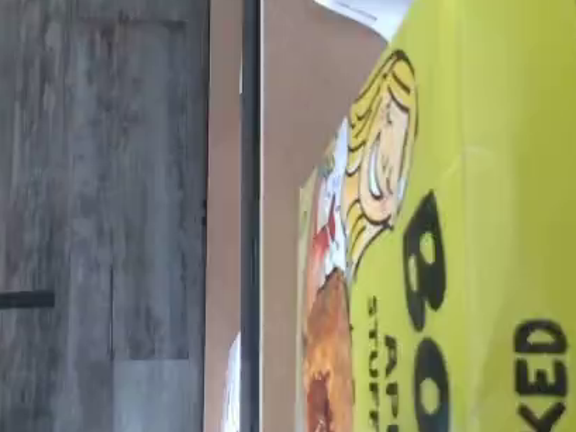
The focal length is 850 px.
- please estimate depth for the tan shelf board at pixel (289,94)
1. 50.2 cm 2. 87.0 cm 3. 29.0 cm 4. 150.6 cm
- 3
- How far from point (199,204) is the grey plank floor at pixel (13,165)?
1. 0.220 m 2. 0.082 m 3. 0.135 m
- 1
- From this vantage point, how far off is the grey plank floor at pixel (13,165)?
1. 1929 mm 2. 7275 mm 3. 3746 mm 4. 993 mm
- 4
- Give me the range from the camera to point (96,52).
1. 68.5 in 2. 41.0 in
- 2
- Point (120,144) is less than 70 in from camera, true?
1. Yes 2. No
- 1
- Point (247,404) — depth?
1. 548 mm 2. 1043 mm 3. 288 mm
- 3
